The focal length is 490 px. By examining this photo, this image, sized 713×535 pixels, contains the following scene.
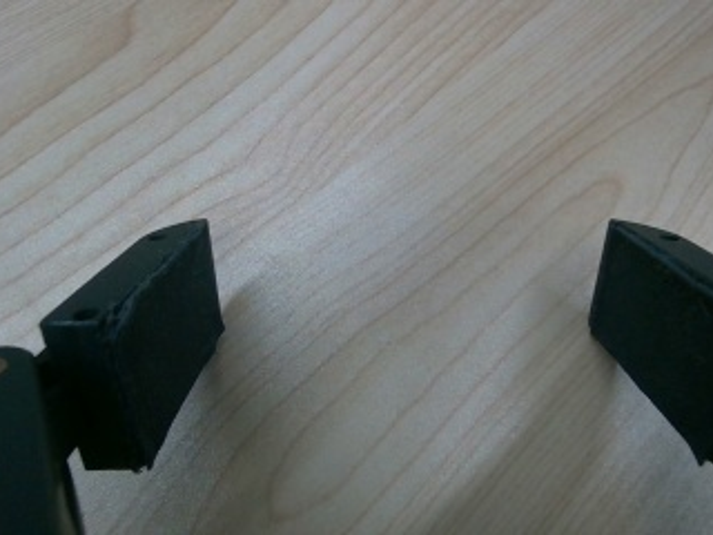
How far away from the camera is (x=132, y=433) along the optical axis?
0.07m

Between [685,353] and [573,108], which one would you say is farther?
[573,108]

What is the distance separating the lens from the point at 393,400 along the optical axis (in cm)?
10.0

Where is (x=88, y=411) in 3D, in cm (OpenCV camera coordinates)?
(-3.6, 1.9, 6.6)

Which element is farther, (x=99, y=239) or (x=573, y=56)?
(x=573, y=56)

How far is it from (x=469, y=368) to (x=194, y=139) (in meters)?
0.09

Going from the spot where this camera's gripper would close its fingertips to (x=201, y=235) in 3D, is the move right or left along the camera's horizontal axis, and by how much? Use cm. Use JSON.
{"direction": "left", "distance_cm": 3.7}

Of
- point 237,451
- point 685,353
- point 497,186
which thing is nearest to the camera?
point 685,353

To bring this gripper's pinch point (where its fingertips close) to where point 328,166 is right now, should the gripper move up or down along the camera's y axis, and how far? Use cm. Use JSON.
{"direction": "up", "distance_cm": 2.1}

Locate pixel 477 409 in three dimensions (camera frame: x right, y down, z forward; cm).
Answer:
(2.5, 2.9, 9.9)

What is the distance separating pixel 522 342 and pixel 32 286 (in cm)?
11.0

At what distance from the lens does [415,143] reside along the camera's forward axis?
125 millimetres

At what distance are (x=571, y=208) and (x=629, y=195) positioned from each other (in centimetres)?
1.6

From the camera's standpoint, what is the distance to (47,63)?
13.7cm

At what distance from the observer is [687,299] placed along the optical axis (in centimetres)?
7.5

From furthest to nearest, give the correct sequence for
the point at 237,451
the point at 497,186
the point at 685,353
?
the point at 497,186
the point at 237,451
the point at 685,353

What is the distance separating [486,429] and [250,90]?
0.10 metres

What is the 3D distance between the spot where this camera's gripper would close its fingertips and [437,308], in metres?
0.02

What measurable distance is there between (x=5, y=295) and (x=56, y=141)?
0.04 meters

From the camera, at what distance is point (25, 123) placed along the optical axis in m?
0.13

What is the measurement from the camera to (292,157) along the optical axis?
12.4 centimetres

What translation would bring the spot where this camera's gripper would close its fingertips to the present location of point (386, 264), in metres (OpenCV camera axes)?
(-0.002, 0.004, 0.005)

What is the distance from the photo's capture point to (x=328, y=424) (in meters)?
0.10

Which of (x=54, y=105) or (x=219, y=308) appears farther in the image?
(x=54, y=105)

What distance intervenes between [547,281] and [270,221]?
6.6 centimetres

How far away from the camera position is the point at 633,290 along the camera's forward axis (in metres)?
0.09

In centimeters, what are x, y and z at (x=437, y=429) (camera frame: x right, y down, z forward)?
(1.7, 3.3, 9.8)
